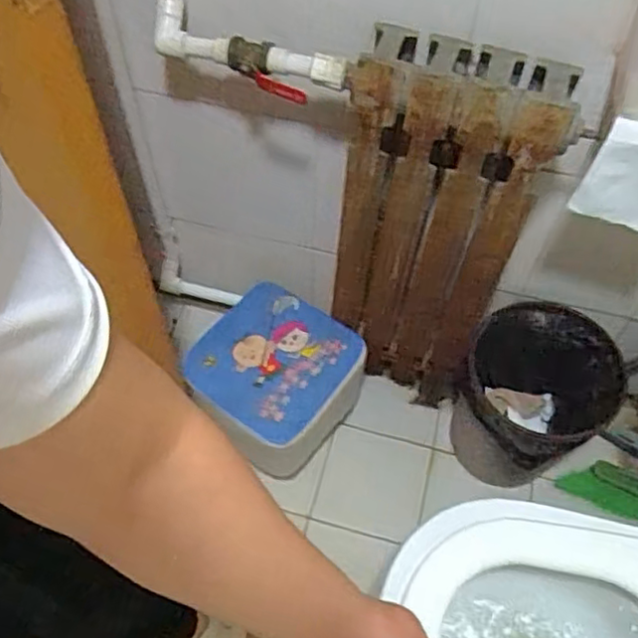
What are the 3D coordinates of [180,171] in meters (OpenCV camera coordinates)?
(-0.250, -0.266, 1.177)

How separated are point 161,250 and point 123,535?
3.430ft

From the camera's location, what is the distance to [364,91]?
2.599 feet

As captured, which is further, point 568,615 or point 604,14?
point 568,615

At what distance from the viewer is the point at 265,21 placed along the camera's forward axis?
1.017 m

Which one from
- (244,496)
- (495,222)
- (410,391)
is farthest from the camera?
(410,391)

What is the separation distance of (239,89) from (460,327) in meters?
0.544

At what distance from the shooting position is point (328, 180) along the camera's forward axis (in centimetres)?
106.4

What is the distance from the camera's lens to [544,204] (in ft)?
3.410

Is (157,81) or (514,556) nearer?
(514,556)

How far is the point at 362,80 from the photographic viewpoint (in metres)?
0.781

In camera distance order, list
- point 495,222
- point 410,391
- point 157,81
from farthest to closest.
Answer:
point 410,391
point 157,81
point 495,222

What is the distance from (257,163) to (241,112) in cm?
10.2

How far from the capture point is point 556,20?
0.815 meters

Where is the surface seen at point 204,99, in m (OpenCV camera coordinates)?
(-0.181, -0.345, 1.027)

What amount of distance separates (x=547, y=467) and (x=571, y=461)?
0.049 meters

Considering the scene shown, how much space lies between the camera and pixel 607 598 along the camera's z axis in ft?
2.987

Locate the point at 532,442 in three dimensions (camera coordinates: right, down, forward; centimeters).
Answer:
(33.1, 19.2, 101.4)

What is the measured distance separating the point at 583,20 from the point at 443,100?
211 mm

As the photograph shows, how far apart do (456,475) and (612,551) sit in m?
0.489

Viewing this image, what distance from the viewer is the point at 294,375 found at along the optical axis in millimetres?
1136

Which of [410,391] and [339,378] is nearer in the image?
[339,378]

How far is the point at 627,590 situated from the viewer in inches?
31.30
